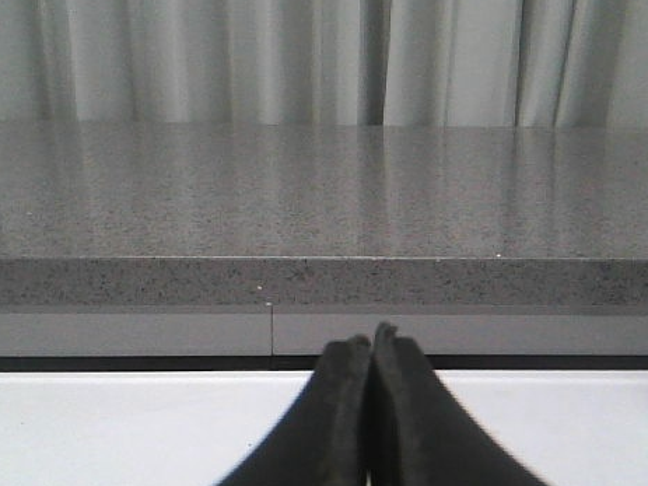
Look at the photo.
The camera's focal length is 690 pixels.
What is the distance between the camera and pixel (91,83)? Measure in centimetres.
109.6 cm from the camera.
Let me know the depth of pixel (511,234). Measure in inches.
It's about 21.8 in away.
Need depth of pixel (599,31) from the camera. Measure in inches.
Approximately 42.3 in.
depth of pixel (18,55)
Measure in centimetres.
The camera is 109.8 cm from pixel (18,55).
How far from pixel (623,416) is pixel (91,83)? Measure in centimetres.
Straight line: 91.8 cm.
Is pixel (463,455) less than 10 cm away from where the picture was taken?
Yes
